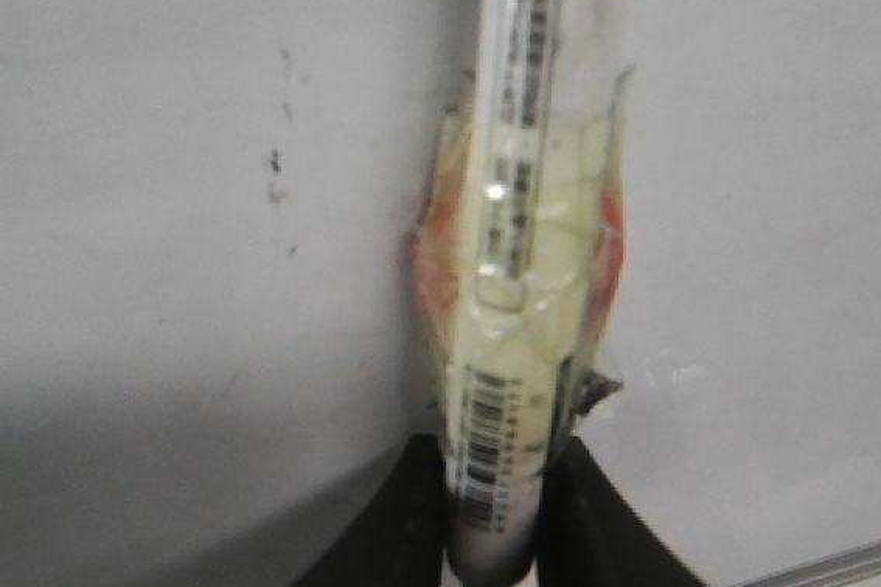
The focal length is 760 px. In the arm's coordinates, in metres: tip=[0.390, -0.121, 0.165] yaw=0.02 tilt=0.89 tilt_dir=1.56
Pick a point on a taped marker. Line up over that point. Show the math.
Taped marker: at (505, 336)
Where the gripper would land: (495, 491)
Error right in the image ≈ -0.003 m
Error up in the image ≈ 0.007 m
Image right, in the arm's axes = (cos(yaw), sin(yaw)) = (cos(0.02), sin(0.02)) = (1.000, 0.020)
Image up, in the arm's axes = (-sin(yaw), cos(yaw)) = (-0.020, 1.000)
Move = error right × image right + error up × image up = -0.003 × (1.000, 0.020) + 0.007 × (-0.020, 1.000) = (-0.003, 0.007) m
New position = tip + move = (0.390, -0.121) + (-0.003, 0.007) = (0.387, -0.114) m
Length of the move = √((-0.003)² + 0.007²) = 0.008 m
Lined up already (within 0.02 m)? 0.008 < 0.02, so yes
